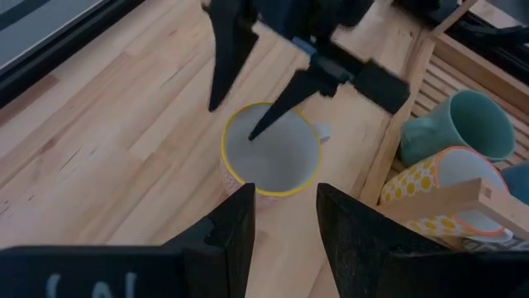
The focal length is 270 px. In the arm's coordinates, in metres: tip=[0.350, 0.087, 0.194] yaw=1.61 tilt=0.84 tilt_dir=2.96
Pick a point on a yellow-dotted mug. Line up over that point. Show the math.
Yellow-dotted mug: pixel (456, 165)
Spot straight below the gripper: (233, 252)
Gap right in the image ~ 0.213 m
Gap up in the image ~ 0.077 m
Image right, in the arm's axes = (cos(yaw), sin(yaw)) = (cos(1.61), sin(1.61)) = (-0.039, 0.999)
Image up, in the arm's axes = (-sin(yaw), cos(yaw)) = (-0.999, -0.039)
Move = gap right * image right + gap up * image up = 0.213 * (-0.039, 0.999) + 0.077 * (-0.999, -0.039) = (-0.085, 0.210) m
Target = tip + move = (0.350, 0.087) + (-0.085, 0.210) = (0.265, 0.297) m
Distance to move = sqrt((-0.085)**2 + 0.210**2) = 0.227 m
Lined up before moving (within 0.02 m)? 0.227 >= 0.02, so no
